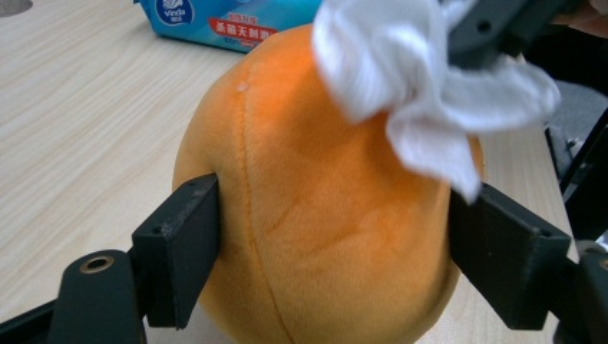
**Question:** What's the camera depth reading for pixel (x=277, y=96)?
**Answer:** Around 0.076 meters

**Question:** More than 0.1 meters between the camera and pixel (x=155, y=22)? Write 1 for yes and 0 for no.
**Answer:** 1

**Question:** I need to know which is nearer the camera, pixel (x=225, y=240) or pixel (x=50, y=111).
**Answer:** Pixel (x=225, y=240)

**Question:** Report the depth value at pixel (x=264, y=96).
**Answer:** Around 0.076 meters

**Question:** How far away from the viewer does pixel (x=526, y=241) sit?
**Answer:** Around 0.063 meters

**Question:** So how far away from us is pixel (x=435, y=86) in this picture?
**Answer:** Around 0.061 meters

